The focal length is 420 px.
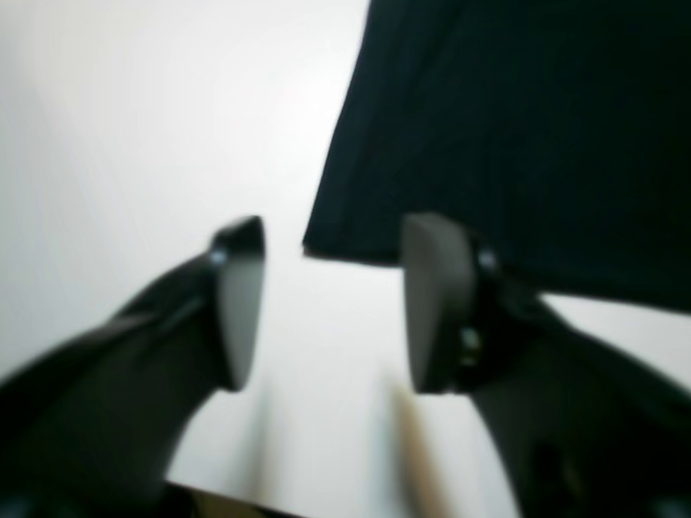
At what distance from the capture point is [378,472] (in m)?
0.15

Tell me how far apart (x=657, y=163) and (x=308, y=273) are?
0.15 m

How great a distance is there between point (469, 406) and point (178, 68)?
21.3 cm

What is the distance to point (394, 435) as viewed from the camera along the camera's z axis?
0.15m

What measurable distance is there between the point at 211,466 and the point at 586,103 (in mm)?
215

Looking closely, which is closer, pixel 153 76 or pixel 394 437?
pixel 394 437

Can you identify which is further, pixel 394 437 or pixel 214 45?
pixel 214 45

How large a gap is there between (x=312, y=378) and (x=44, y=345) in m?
0.12

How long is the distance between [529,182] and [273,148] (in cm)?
11.3

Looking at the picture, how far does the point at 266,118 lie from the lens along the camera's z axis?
201mm

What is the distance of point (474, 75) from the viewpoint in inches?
7.64

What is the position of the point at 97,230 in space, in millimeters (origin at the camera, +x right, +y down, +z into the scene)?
(-118, -13, 197)

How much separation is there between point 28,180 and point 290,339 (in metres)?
0.16

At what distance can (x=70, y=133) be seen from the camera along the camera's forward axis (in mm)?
215

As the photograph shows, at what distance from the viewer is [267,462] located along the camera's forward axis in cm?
15.5

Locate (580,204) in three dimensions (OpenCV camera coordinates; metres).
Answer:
(0.094, -0.022, 0.169)

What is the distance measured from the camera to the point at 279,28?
217 mm

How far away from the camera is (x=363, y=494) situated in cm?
14.7

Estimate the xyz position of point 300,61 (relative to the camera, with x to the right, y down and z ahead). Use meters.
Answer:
(-0.022, -0.098, 0.208)

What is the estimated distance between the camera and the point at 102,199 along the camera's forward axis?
20.1 centimetres
